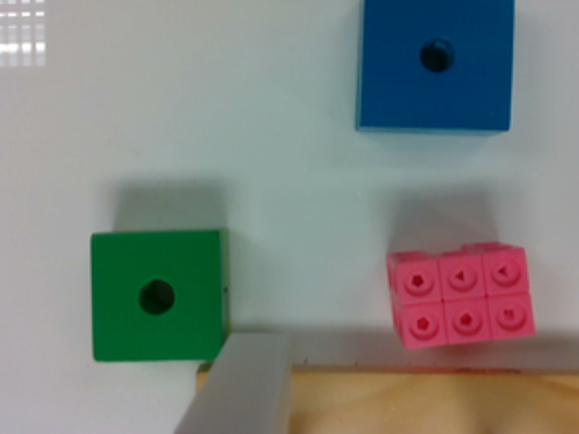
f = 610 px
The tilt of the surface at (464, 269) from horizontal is 9 degrees.
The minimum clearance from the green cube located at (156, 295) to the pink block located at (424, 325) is 3.1 inches.
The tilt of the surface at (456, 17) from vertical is 89 degrees.
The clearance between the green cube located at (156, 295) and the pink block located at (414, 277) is 3.0 inches.
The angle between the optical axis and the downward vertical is 4 degrees.
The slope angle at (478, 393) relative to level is 2 degrees.
